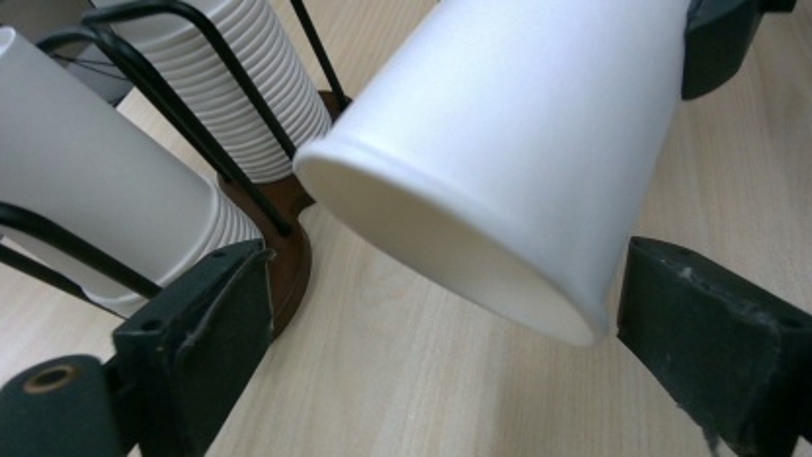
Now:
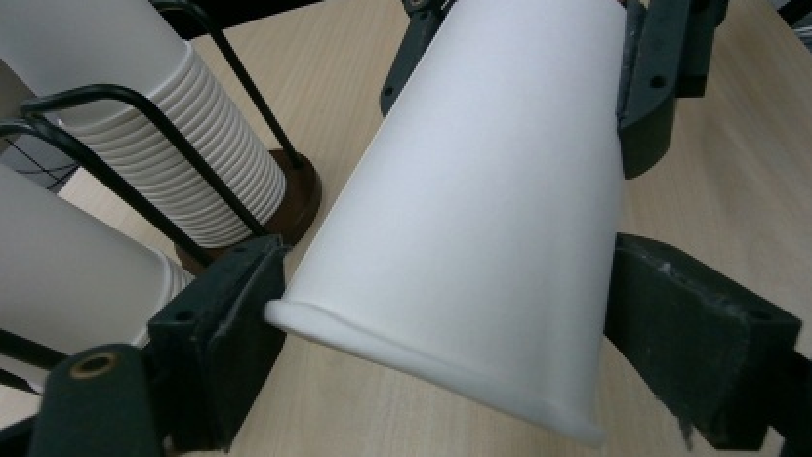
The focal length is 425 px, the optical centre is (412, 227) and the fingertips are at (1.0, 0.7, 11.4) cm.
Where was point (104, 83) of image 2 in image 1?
out of view
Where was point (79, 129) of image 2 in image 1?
[138, 46]
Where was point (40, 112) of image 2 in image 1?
[101, 23]
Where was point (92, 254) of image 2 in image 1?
[148, 171]
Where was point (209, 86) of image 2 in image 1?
[265, 14]
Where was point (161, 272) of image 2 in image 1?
[208, 200]
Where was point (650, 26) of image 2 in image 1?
out of view
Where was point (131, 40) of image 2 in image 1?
out of view
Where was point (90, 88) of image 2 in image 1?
[151, 2]
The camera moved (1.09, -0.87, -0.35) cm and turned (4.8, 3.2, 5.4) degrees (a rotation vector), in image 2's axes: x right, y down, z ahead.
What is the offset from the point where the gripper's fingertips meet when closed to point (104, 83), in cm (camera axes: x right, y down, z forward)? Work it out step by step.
In image 1: out of view, so can't triangulate
Depth ≈ 18.1 cm
Right of the camera ≈ -13.3 cm
Down from the camera ≈ -6.2 cm
Offset = (right, down, depth) - fingertips = (-13.3, -6.2, 18.1) - (1.0, 0.7, 11.4) = (-14.3, -6.9, 6.7) cm
If I closed now, would that point be between the fingertips? no
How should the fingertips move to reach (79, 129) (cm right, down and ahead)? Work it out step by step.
In image 1: (138, 46)
Lens distortion: small
Corrected for the turn = (138, 46) rotated by (-4.8, -3.2, -5.4) degrees = (97, 108)
Parallax in y = 108 - 129 = -21 px
Pixels from centre = 108 - 227 = -119 px
Depth = (focal length · move down - pixels from centre · move ahead) / parallax = (425 · (-0.87) - (-119) · (-0.35)) / (-21) = (-369.75 - 41.65) / (-21) = -411.4 / (-21) = 19.6 cm
Right of the camera = (x - centre x) · depth / focal length = (79 - 412) · 19.6 / 425 = -15.4 cm
Down from the camera = (y - centre y) · depth / focal length = (129 - 227) · 19.6 / 425 = -4.5 cm
Offset = (right, down, depth) - fingertips = (-15.4, -4.5, 19.6) - (1.0, 0.7, 11.4) = (-16.4, -5.2, 8.2) cm
If I closed now, would that point be between the fingertips? no
